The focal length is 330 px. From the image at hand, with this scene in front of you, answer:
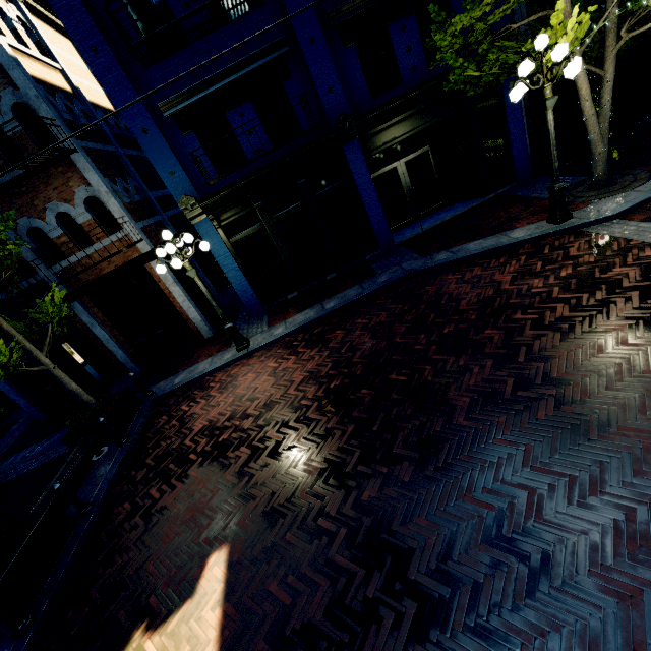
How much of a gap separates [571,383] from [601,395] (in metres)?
0.35

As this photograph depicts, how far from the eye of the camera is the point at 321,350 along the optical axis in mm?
7805

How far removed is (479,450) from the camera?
414 cm

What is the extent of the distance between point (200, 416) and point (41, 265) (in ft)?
23.9

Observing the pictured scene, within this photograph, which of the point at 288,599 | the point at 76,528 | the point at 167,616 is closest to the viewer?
the point at 288,599

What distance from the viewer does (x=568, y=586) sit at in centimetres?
281

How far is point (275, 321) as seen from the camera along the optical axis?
10188mm

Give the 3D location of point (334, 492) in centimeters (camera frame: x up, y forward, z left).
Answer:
(-233, 452, -12)

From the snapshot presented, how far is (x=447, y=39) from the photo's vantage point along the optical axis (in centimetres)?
652

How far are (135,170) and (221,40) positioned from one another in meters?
6.37

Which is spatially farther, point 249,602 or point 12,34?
point 12,34

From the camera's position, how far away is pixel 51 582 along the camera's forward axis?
5.20 meters

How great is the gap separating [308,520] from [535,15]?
33.1 feet

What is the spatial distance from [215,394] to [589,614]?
7.54 m

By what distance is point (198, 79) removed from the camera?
8.66m

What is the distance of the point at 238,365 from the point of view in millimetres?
9055

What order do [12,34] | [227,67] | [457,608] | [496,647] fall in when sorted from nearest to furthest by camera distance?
[496,647] < [457,608] < [227,67] < [12,34]

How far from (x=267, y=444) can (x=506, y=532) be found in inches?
154

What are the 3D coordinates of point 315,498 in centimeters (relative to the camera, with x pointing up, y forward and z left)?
(-244, 457, 14)

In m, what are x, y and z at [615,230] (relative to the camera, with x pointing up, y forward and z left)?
(1.96, 6.69, -5.97)

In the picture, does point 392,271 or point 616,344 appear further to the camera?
point 392,271

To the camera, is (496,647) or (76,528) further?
(76,528)

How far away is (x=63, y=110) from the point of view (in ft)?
30.6
